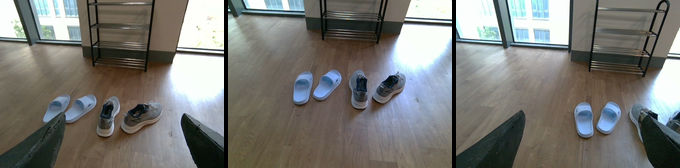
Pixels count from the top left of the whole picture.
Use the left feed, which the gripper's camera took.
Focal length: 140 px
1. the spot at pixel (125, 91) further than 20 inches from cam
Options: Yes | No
Yes
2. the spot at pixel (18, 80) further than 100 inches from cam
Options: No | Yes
No
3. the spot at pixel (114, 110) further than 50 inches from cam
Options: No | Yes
No
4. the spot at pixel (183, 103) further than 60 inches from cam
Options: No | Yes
No
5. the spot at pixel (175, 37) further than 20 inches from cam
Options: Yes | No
Yes
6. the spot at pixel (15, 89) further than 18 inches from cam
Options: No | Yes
Yes
